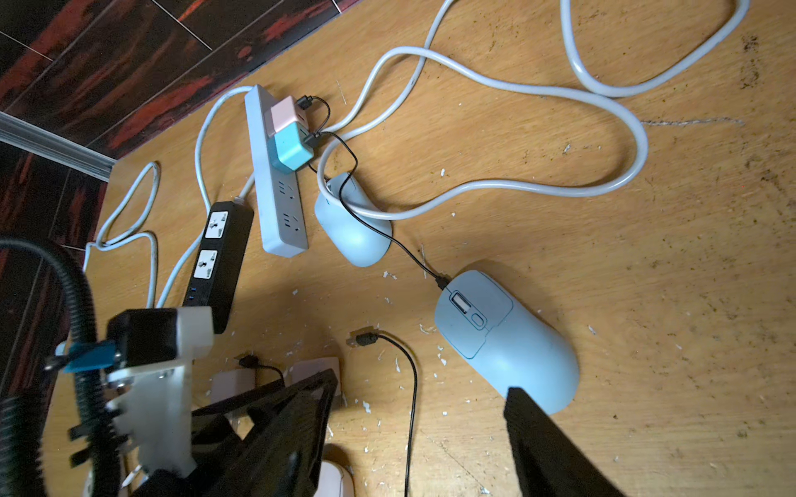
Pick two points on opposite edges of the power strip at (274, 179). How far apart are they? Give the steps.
Actual size ≈ 22.7 cm
Opposite edges: (259, 85), (287, 257)
Size in the image = √((287 − 259)² + (257 − 85)²) = 174 px
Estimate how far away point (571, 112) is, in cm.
24.6
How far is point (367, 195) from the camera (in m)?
0.316
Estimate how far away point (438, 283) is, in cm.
25.0
